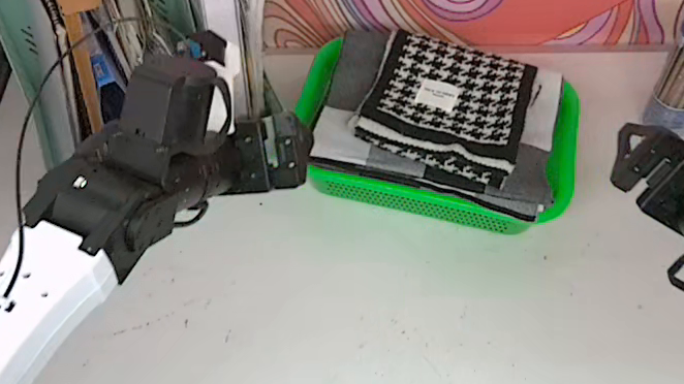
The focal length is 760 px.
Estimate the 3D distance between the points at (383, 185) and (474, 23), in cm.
40.6
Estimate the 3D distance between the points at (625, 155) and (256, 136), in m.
0.34
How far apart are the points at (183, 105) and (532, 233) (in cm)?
60.0
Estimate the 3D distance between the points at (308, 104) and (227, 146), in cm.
38.3
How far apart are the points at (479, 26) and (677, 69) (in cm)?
32.1
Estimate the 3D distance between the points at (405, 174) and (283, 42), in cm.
42.0
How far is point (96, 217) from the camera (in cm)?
50.4
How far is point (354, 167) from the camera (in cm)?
94.7
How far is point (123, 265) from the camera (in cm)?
51.8
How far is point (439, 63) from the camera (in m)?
0.97
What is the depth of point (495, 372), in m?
0.91
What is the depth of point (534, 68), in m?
0.97
